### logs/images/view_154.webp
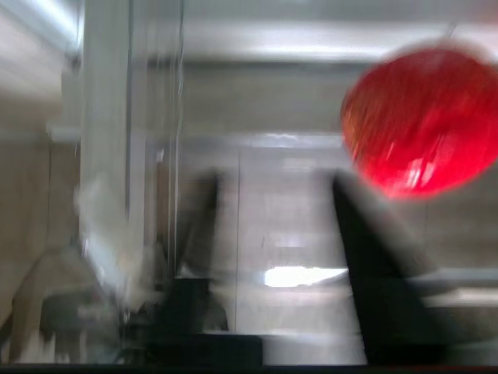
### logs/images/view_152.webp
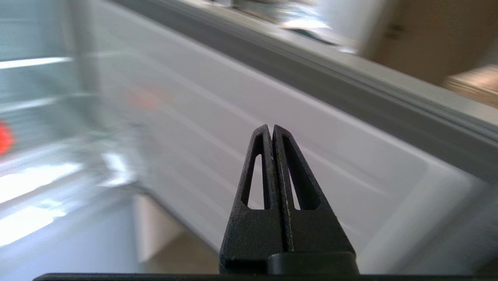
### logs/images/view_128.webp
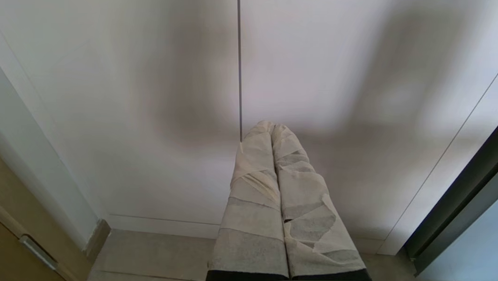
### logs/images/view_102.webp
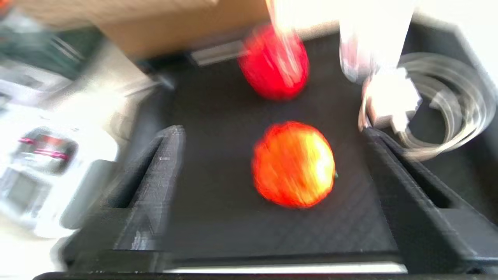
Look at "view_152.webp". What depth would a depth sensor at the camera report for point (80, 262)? 458 millimeters
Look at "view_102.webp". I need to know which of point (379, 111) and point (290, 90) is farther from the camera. Point (290, 90)
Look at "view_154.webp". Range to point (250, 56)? 310 millimeters
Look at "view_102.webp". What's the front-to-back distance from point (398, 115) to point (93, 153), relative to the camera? 86 millimeters
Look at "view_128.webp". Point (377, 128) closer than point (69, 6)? No
